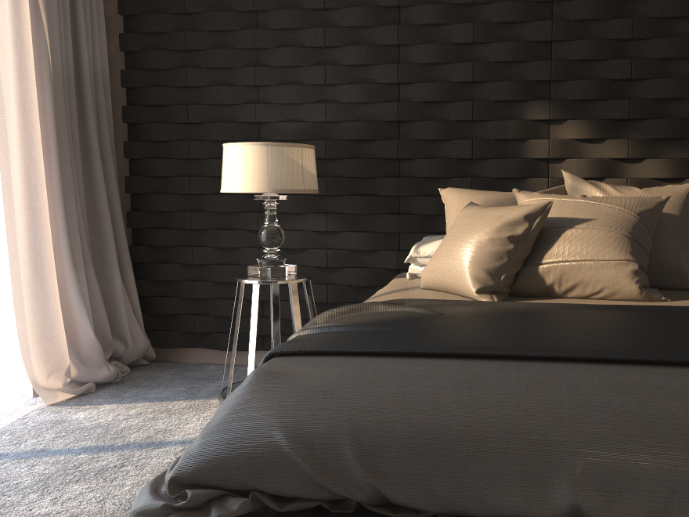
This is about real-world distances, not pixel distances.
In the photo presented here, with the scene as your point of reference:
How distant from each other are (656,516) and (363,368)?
77 cm

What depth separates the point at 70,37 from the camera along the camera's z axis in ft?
12.3

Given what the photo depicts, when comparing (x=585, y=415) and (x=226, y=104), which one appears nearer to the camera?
(x=585, y=415)

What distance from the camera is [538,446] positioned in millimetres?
1487

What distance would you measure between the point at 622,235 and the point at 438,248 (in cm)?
72

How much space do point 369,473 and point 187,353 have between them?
9.36 feet

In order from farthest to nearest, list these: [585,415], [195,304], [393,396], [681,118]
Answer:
[195,304], [681,118], [393,396], [585,415]

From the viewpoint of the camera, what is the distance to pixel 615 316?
6.82 feet

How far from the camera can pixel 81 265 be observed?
369 cm

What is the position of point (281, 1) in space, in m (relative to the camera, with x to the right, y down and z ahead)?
(-0.33, -1.39, 3.82)

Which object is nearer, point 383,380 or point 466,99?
point 383,380

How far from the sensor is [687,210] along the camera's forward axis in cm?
279

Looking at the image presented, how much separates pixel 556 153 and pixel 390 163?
0.89 metres

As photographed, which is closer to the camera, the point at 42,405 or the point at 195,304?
the point at 42,405

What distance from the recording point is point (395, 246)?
3788 mm

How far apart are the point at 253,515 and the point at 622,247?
1620mm

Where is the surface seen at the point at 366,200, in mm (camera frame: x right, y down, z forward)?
(120, -317, 3762)

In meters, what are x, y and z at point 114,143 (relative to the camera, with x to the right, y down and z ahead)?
(-1.30, -0.66, 4.16)

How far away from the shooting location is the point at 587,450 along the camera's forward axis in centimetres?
145

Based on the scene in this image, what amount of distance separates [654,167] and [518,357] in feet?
6.82

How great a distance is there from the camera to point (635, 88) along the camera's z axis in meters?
3.36

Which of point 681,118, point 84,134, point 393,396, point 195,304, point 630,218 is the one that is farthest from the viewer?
point 195,304

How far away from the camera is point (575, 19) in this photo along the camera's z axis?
11.1 ft
